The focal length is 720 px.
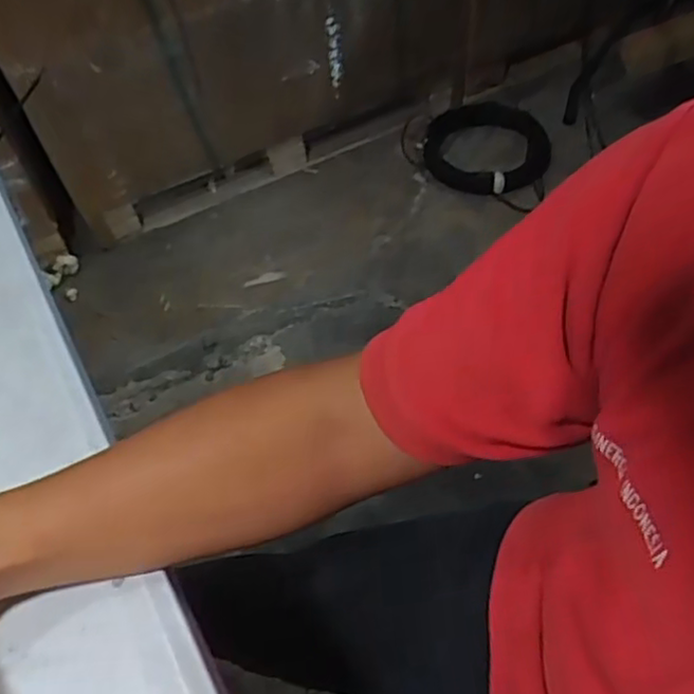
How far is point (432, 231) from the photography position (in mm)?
1592

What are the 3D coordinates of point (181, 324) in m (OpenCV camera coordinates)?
(-0.352, -0.048, 1.536)

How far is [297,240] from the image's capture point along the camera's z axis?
1.661 metres

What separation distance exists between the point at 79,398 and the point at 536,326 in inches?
13.35

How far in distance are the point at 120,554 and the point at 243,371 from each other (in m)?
1.018

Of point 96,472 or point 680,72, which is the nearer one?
point 96,472

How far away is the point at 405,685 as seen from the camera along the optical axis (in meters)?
0.608

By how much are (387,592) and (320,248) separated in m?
1.111

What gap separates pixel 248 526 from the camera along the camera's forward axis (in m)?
0.432

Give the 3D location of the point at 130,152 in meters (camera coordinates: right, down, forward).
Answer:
(-0.462, -0.414, 1.542)

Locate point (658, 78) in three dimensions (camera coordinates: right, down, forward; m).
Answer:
(0.610, -0.525, 1.414)

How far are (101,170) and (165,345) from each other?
399mm

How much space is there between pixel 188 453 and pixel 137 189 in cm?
130.9

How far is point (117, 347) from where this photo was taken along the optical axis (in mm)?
1497

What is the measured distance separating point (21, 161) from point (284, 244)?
562 millimetres

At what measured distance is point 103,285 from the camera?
1606 mm

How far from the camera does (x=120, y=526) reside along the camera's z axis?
410mm

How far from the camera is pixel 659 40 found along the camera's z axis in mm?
1347

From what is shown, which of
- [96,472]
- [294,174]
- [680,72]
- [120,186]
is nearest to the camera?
[96,472]

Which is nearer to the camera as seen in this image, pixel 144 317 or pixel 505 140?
pixel 144 317

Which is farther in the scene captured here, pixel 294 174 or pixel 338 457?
pixel 294 174

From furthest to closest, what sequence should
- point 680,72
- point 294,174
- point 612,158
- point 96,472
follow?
point 294,174
point 680,72
point 96,472
point 612,158

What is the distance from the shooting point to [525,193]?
1654 mm
